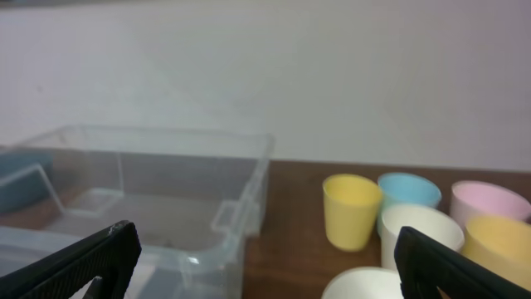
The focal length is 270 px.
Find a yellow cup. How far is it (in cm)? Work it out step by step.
Position in the image: (353, 193)
Edges: (352, 174), (352, 251)
Apparent size = 251 − 174 = 77 px
True size ≈ 10.3 cm
Distance from the camera = focal length × true size / apparent size = 270 × 10.3 / 77 = 36.1 cm
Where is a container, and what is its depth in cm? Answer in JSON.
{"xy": [174, 179], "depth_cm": 45.6}
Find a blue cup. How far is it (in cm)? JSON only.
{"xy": [406, 188], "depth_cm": 38.0}
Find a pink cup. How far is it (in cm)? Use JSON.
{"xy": [479, 198], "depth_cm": 34.3}
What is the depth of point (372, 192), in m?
0.359
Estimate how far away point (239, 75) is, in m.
0.561
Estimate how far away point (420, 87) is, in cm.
52.0
